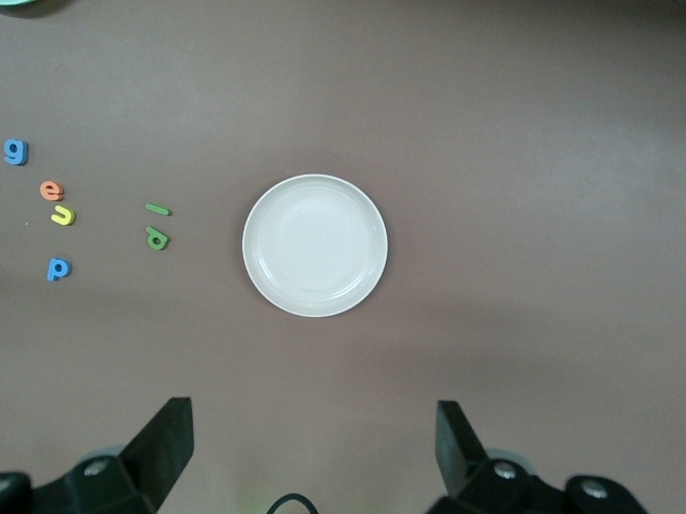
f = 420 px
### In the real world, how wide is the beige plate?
19.9 centimetres

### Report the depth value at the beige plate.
58.9 centimetres

